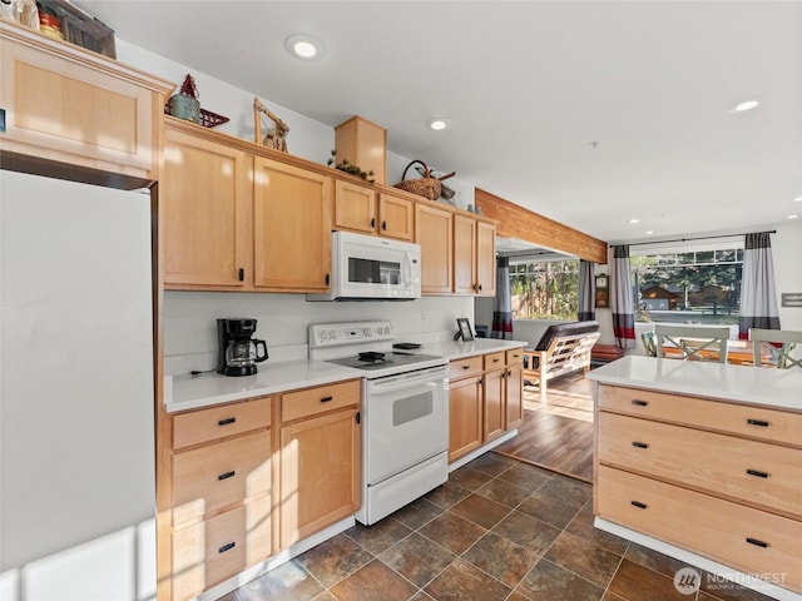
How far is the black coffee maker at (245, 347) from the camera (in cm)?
197.4
